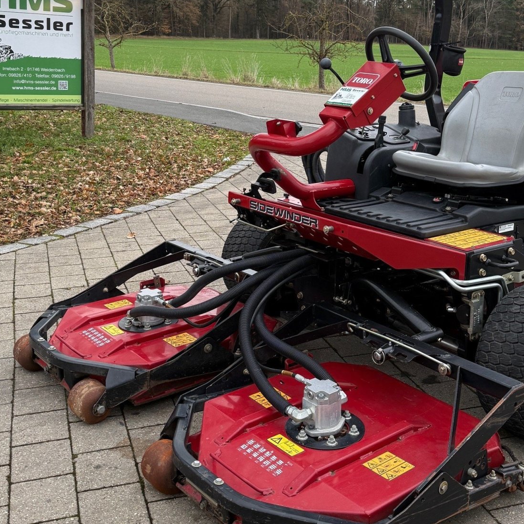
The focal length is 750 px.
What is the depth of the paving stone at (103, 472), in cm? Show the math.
Endpoints: (76, 473), (135, 463)
True span ≈ 22.6 cm
Span in pixels = √((135 − 76)² + (473 − 463)²) = 60 px
Depth = focal length × true span / span in pixels = 750 × 22.6 / 60 = 282.5 cm
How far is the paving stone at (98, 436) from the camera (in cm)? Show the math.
Endpoints: (70, 439), (126, 430)
True span ≈ 23.1 cm
Span in pixels = √((126 − 70)² + (439 − 430)²) = 57 px
Depth = focal length × true span / span in pixels = 750 × 23.1 / 57 = 303.9 cm
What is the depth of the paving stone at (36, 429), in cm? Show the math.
Endpoints: (12, 431), (68, 423)
True span ≈ 23.3 cm
Span in pixels = √((68 − 12)² + (431 − 423)²) = 57 px
Depth = focal length × true span / span in pixels = 750 × 23.3 / 57 = 306.6 cm
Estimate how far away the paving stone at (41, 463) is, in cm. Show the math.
Endpoints: (11, 465), (71, 456)
True span ≈ 23.2 cm
Span in pixels = √((71 − 11)² + (465 − 456)²) = 61 px
Depth = focal length × true span / span in pixels = 750 × 23.2 / 61 = 285.2 cm
